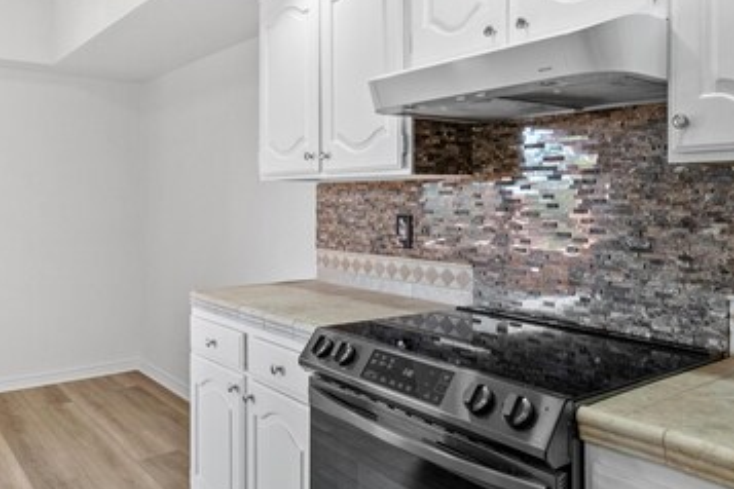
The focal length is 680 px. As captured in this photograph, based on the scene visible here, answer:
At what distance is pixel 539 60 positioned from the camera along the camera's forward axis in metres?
1.53

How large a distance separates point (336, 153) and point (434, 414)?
1157mm

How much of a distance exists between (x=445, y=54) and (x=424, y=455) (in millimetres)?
1104

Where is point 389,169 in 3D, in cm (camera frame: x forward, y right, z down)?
(219, 7, -23)

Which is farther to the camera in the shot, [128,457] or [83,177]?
[83,177]

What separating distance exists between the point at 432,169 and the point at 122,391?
3.15m

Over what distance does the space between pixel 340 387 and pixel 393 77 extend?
0.85m

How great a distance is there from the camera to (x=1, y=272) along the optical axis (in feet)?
14.5

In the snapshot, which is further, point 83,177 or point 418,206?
point 83,177

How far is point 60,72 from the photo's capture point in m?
4.57

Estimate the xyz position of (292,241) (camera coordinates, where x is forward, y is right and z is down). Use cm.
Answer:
(336, -37, -1)

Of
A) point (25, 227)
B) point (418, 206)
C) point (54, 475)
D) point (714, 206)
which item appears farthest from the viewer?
point (25, 227)

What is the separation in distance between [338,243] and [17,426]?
228cm

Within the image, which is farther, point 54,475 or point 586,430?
point 54,475

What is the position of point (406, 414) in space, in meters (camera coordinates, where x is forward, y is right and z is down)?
(1.56, 0.09, 0.39)

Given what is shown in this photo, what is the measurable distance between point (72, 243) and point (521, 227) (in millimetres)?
3603

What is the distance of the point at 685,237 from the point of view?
1.79 metres

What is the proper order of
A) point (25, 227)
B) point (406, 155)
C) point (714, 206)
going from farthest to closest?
point (25, 227) → point (406, 155) → point (714, 206)

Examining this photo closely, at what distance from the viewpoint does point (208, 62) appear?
4.08 meters

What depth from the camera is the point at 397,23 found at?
212cm

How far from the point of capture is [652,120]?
1.87 meters

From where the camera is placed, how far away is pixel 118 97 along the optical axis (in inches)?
193

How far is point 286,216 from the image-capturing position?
3.41 meters
